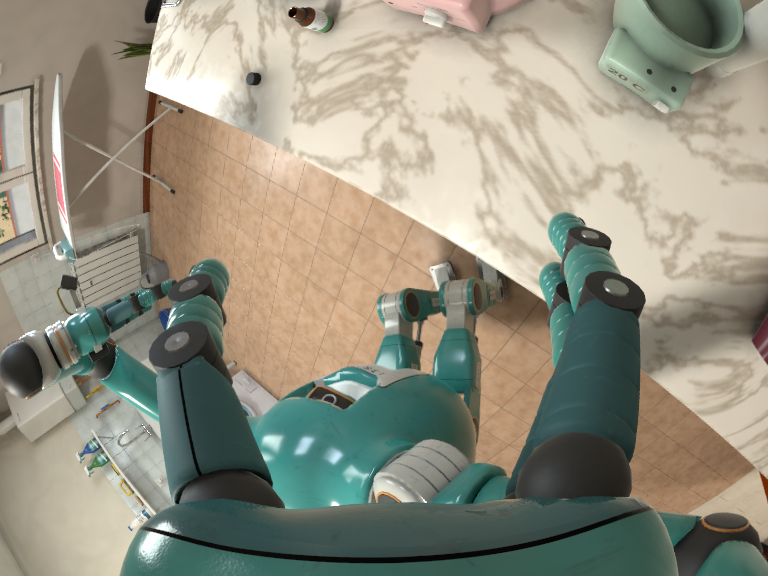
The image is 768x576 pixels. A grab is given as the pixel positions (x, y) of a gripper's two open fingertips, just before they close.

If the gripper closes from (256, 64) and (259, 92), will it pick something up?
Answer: Yes

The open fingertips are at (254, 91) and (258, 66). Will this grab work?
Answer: Yes

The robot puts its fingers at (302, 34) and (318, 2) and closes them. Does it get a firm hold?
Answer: Yes

